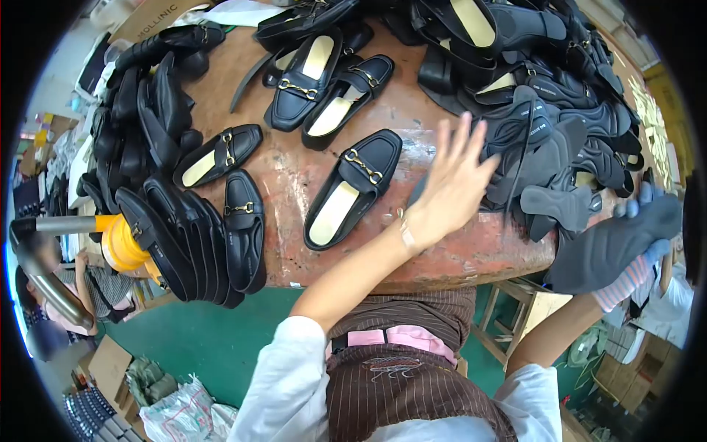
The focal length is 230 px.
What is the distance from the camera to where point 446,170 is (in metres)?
0.258

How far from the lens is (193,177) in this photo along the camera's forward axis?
16.61 inches

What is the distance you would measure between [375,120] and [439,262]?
0.290 meters

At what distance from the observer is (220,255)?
383mm

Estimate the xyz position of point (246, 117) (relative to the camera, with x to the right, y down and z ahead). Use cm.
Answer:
(-24.0, -24.7, 42.2)

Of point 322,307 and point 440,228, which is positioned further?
point 322,307

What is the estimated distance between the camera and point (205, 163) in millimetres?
426

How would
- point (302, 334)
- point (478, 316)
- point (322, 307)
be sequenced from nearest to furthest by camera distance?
1. point (302, 334)
2. point (322, 307)
3. point (478, 316)

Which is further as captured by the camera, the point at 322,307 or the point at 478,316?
the point at 478,316

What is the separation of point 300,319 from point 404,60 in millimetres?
515

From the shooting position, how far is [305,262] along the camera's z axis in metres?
0.421

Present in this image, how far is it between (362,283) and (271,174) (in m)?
0.286

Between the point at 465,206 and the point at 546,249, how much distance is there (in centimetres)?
32.4

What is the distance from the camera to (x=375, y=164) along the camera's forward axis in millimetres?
362

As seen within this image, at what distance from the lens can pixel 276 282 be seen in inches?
16.86

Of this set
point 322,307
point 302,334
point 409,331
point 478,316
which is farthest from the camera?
point 478,316

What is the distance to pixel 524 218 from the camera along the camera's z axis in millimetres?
363

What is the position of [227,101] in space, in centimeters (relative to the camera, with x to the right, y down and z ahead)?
(-30.6, -30.5, 42.1)

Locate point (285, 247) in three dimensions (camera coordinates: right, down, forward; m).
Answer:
(-0.133, 0.038, 0.422)

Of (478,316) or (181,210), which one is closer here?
(181,210)

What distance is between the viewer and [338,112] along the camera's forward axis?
0.380 meters

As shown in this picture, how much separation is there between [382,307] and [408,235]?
0.241 metres

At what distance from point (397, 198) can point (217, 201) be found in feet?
1.251
